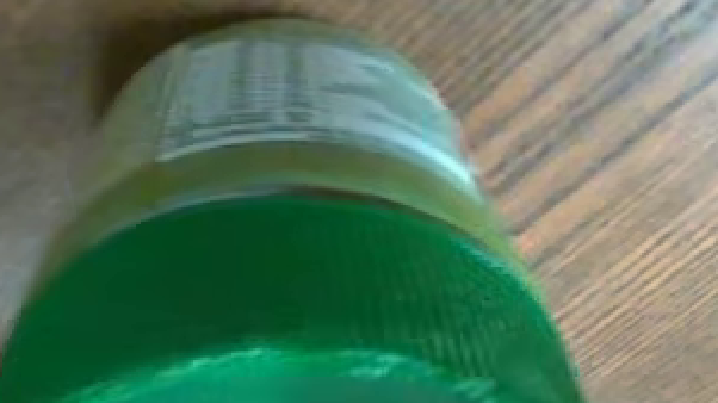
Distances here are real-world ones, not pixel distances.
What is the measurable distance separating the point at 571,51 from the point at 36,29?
9.2 centimetres

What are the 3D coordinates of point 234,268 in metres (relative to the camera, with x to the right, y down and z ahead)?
(-0.011, 0.006, 0.066)

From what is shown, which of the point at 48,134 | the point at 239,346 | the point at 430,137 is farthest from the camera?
the point at 48,134

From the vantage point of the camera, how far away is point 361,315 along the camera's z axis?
0.062 m

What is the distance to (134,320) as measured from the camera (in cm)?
6.3

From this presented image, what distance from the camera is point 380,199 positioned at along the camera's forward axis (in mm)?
77

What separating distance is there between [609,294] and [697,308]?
0.021m

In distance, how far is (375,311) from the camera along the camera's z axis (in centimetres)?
6.3

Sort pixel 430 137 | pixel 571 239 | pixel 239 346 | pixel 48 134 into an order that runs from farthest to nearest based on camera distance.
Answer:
pixel 571 239
pixel 48 134
pixel 430 137
pixel 239 346

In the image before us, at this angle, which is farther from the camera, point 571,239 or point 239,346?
point 571,239

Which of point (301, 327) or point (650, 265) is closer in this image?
point (301, 327)

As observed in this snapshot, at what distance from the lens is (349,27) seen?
13.1 centimetres

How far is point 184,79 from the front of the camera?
4.17 inches

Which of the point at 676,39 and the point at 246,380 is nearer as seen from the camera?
the point at 246,380

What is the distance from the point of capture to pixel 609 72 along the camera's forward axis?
140mm

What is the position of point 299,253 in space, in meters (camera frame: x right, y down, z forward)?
(-0.005, 0.005, 0.067)

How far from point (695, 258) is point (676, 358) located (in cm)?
2.7

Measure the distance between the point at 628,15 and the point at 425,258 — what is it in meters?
0.083

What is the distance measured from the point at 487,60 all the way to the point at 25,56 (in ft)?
0.262

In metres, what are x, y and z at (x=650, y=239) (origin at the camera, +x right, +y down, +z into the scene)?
(0.058, 0.008, 0.159)

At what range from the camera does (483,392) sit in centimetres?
6.2

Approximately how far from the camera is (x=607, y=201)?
154 millimetres
